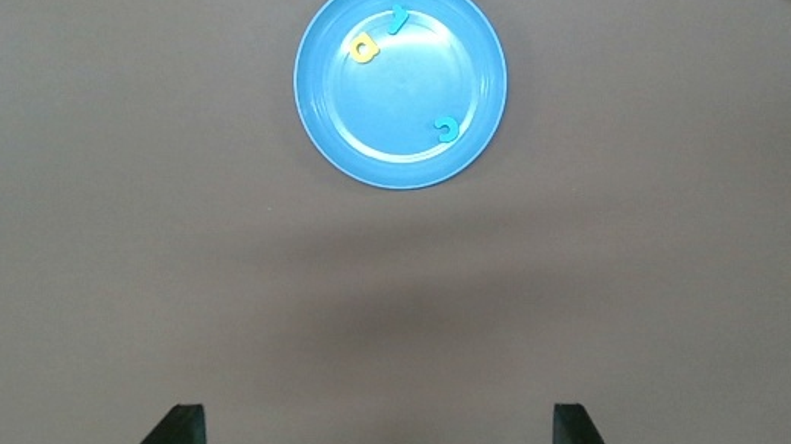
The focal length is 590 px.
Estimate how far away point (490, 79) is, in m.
0.554
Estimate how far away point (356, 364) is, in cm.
61.9
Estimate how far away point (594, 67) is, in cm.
56.7
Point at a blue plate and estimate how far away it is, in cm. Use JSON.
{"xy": [399, 113], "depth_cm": 56.9}
